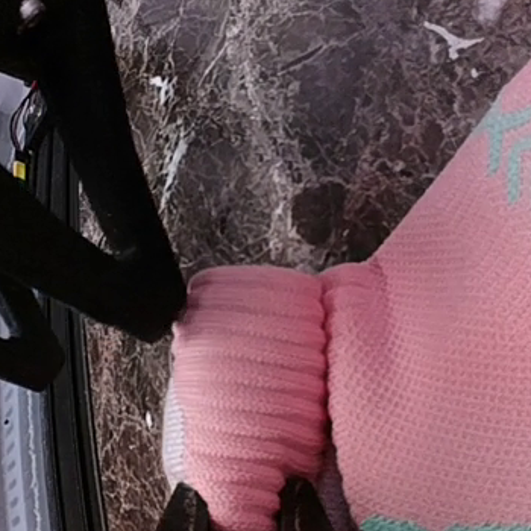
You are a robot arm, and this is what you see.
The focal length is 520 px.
Q1. Is 30 millimeters more than the distance from the fingertips to the pink sock? (yes/no)
A1. no

